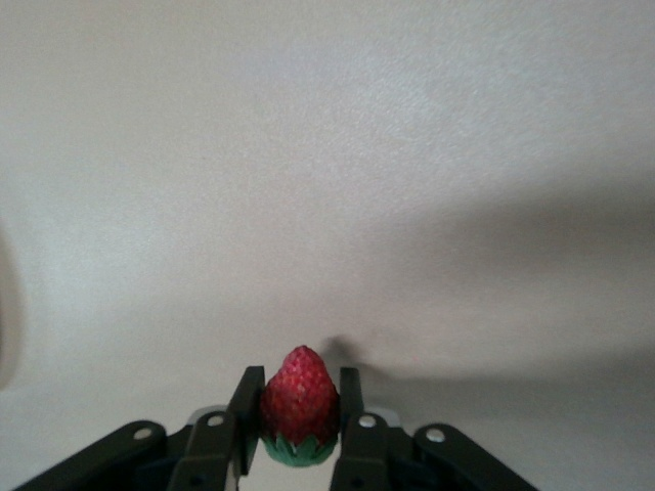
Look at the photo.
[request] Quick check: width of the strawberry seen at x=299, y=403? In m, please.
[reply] roughly 0.026 m
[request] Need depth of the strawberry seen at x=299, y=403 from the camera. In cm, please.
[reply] roughly 12.6 cm
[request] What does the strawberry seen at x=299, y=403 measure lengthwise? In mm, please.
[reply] roughly 38 mm
